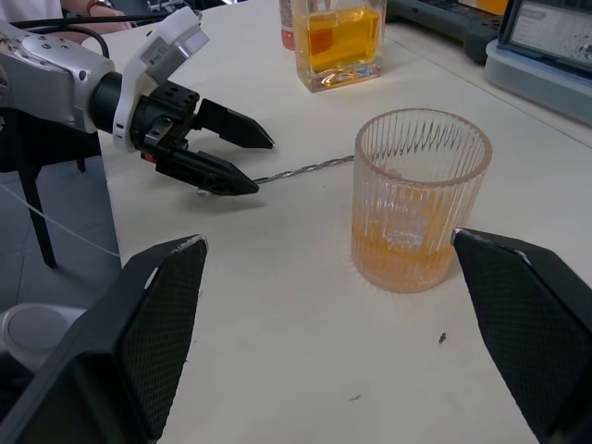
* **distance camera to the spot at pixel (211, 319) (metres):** 0.223
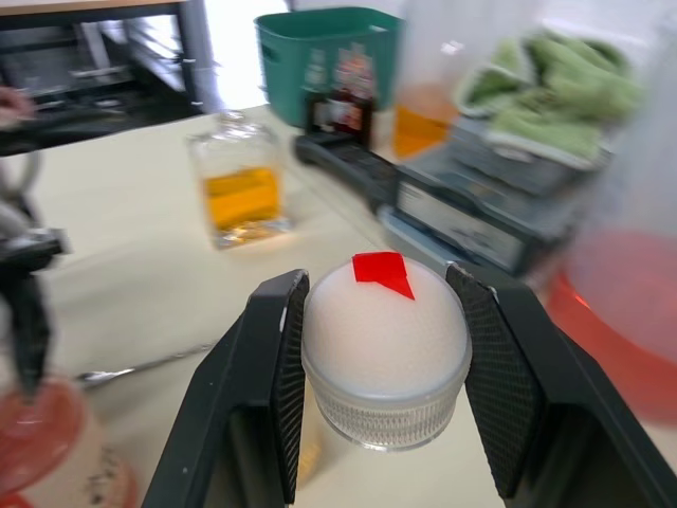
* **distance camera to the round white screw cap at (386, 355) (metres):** 0.079
